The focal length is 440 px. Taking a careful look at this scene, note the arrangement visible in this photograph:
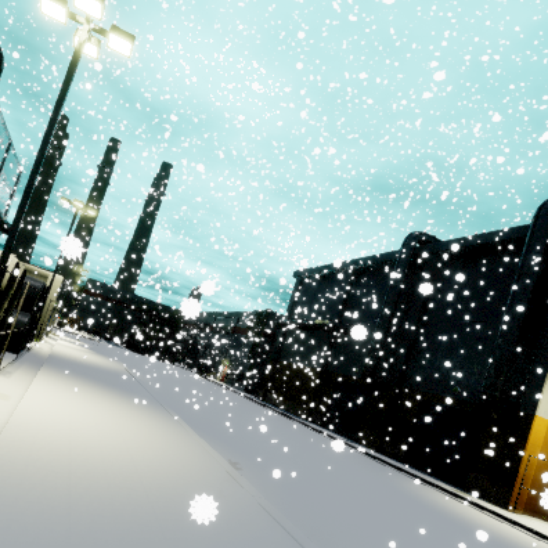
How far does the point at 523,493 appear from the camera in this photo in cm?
2290

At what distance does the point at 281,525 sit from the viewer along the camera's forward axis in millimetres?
7383

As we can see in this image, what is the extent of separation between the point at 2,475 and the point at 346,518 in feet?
27.9

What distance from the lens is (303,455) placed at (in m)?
18.9

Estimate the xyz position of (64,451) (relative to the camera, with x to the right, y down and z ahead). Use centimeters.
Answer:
(-375, 319, 708)

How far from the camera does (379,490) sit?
1678 centimetres

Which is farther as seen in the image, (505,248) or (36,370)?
(505,248)

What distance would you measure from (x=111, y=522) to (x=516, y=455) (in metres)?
24.0

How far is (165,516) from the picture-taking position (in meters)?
5.86

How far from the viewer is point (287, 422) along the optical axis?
111 feet

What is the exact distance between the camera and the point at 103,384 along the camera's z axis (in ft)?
57.9

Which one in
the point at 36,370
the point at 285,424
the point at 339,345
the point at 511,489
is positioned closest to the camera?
the point at 36,370

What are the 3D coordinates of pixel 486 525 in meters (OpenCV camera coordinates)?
(8.15, 9.91, 17.45)

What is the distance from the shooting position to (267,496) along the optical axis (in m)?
10.1

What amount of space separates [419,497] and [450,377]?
1229cm

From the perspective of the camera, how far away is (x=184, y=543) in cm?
522

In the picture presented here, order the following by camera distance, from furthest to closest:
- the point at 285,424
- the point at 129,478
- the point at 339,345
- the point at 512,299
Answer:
the point at 339,345, the point at 285,424, the point at 512,299, the point at 129,478

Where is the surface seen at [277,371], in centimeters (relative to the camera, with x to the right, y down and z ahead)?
(14, 1138, 4969)

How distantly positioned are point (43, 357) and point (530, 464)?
25.6m

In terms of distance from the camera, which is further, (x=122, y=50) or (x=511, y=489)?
(x=511, y=489)

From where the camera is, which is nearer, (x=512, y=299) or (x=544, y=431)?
(x=544, y=431)

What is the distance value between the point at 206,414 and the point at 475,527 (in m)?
12.2

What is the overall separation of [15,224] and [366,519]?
1186 cm
